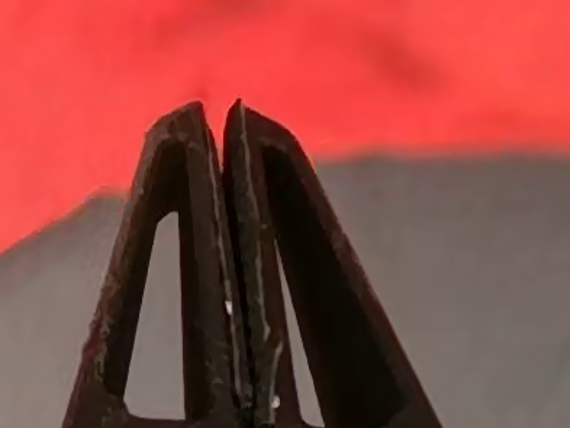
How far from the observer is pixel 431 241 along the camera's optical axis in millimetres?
243

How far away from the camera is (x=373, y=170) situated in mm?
242

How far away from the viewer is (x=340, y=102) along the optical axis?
0.230 metres

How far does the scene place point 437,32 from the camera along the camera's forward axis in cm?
21.7

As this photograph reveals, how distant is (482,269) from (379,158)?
0.124ft

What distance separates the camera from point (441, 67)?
0.724 ft

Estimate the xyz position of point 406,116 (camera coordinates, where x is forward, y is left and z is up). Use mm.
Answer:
(229, -28, 23)

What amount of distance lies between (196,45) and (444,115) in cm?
6.1

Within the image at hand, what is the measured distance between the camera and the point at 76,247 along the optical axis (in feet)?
0.792

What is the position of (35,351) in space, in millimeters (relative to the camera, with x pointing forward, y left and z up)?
(254, 69, -38)

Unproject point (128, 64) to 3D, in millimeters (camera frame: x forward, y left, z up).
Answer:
(227, 39, 37)

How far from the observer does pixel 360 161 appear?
242mm

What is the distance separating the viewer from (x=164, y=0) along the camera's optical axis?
22.2 centimetres

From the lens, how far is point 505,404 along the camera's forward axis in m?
0.259
